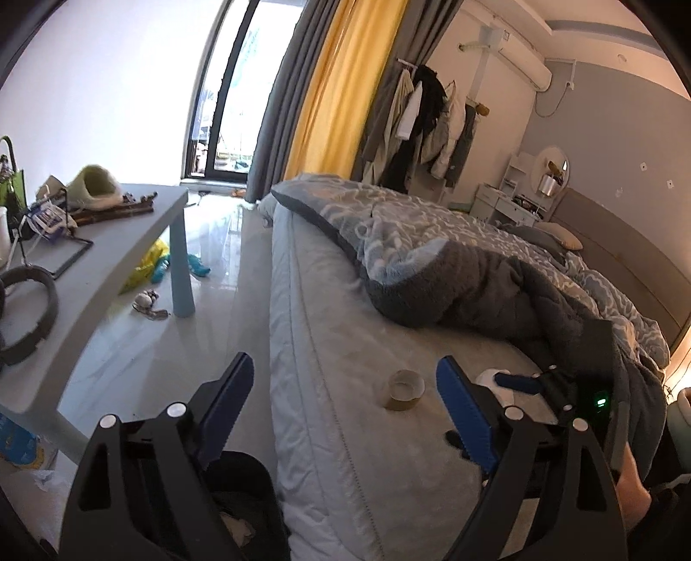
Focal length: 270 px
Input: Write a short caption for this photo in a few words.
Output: Bedroom seen past gripper fingers
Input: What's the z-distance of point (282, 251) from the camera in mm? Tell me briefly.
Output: Its depth is about 719 mm.
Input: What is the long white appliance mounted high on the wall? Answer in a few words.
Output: An air conditioner
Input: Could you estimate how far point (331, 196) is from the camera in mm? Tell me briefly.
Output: Roughly 713 mm.
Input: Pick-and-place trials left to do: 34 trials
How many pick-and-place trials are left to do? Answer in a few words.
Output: 34 trials
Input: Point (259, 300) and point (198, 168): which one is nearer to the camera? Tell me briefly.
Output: Point (259, 300), it seems.
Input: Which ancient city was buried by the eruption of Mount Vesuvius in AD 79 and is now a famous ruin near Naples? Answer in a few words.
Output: Pompeii
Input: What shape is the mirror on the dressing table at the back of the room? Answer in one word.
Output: Round
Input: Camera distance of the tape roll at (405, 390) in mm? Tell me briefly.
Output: I'd estimate 277 mm.
